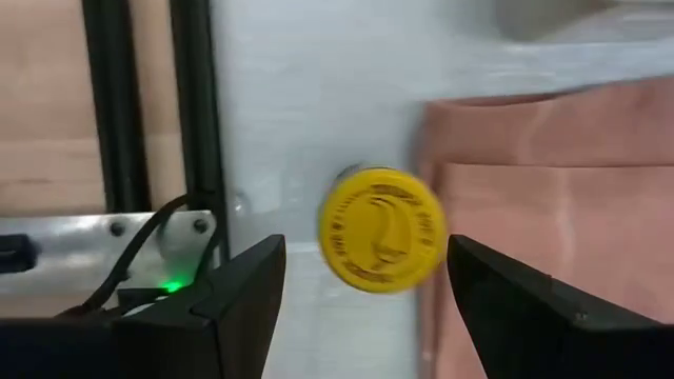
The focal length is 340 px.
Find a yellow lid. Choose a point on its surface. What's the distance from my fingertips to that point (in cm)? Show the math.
Where the fingertips would meet: at (370, 252), depth ≈ 11.0 cm
Yellow lid: at (379, 228), depth ≈ 12.8 cm
Ahead = object depth - fingertip depth = 12.8 - 11.0 = 1.8 cm
Right of the fingertips ≈ 0.5 cm
Down from the fingertips ≈ -0.5 cm
Distance = √(ahead² + right² + down²) = √(1.8² + 0.5² + (-0.5)²) = 1.9 cm
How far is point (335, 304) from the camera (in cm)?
23.8
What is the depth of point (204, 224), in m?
0.22
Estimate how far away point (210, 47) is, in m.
0.22
